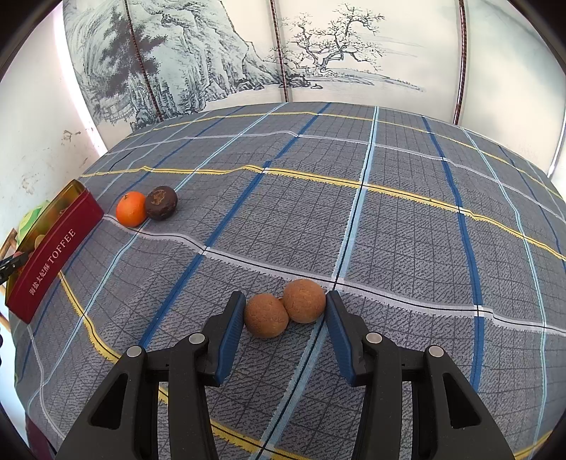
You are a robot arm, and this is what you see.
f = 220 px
the worktop @ x=389, y=230 depth from viewpoint (m) = 0.157
point x=349, y=401 depth from viewpoint (m) = 0.087
point x=403, y=177 depth from viewpoint (m) = 0.201
point x=342, y=405 depth from viewpoint (m) = 0.086
point x=192, y=284 depth from viewpoint (m) = 0.146
point x=423, y=304 depth from viewpoint (m) = 0.114
depth to point x=282, y=182 (m) = 0.213
the worktop @ x=389, y=230 → point x=342, y=405 length (m) = 0.129
